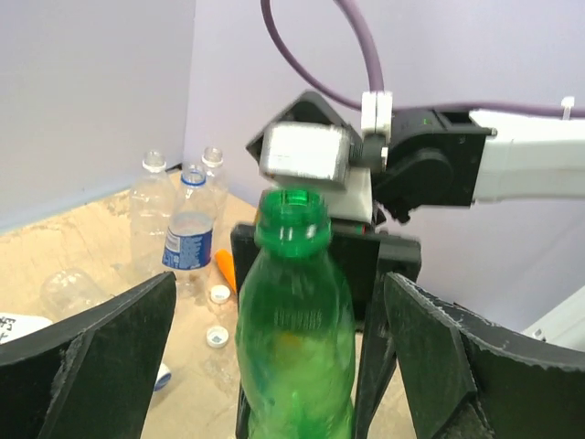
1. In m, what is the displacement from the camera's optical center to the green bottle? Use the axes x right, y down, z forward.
(-0.001, 0.045, 0.142)
